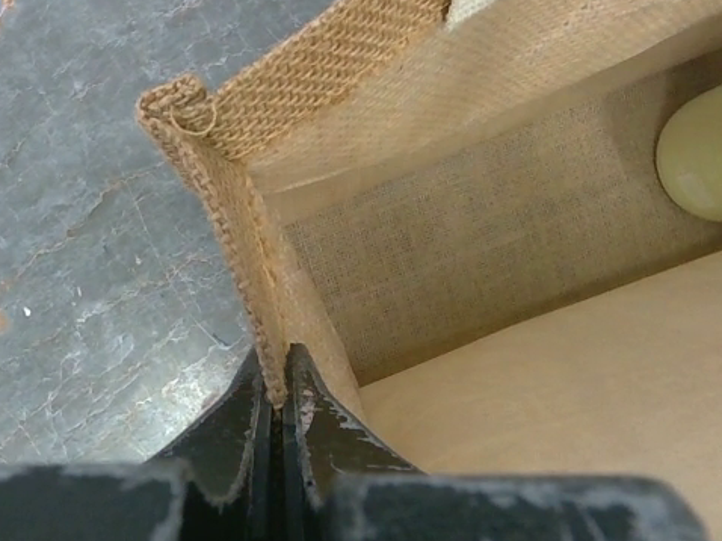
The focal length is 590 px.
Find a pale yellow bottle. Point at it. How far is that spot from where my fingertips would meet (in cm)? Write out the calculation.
Where the fingertips would meet: at (279, 351), depth: about 14.9 cm
Pale yellow bottle: at (710, 144), depth: about 29.8 cm
Forward = object depth - fingertip depth = 29.8 - 14.9 = 14.9 cm
Right of the fingertips: about 21.8 cm
Down from the fingertips: about -8.6 cm
Distance = sqrt(forward^2 + right^2 + down^2) = sqrt(14.9^2 + 21.8^2 + (-8.6)^2) = 27.8 cm
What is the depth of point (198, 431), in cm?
9.2
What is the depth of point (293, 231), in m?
0.35
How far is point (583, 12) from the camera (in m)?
0.16
